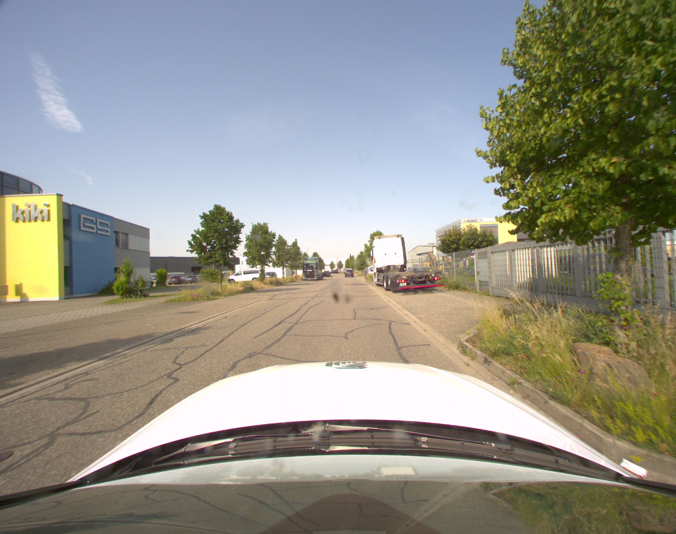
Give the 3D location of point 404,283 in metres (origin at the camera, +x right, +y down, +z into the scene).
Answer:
(3.13, 0.88, 12.84)

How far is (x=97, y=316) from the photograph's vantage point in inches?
361

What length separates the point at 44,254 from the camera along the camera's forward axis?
16968 mm

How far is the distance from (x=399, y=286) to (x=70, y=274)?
23.4 meters

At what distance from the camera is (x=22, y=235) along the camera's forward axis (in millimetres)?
16986

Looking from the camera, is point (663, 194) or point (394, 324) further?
point (394, 324)

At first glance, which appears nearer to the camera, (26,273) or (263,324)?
(263,324)

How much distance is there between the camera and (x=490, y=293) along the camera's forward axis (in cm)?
1065

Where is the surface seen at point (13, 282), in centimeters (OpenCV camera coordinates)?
(-2206, 112, 1697)

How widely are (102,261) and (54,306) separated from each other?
32.6 ft

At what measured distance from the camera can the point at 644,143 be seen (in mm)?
2107

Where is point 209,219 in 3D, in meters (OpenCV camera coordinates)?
(-8.18, -2.75, 15.51)

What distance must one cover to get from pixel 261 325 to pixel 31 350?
4634 millimetres

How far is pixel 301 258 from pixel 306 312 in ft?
105

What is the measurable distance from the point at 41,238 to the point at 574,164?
2683 cm

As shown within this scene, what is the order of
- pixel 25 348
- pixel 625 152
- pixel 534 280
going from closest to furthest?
pixel 625 152
pixel 25 348
pixel 534 280

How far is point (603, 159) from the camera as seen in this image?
2486mm

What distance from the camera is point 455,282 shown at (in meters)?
13.6

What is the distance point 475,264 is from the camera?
12065mm

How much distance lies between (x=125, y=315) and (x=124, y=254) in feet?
67.9

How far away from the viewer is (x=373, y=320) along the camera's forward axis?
7140 mm

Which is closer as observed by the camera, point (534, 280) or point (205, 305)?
point (534, 280)

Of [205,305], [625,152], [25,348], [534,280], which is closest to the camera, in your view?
[625,152]
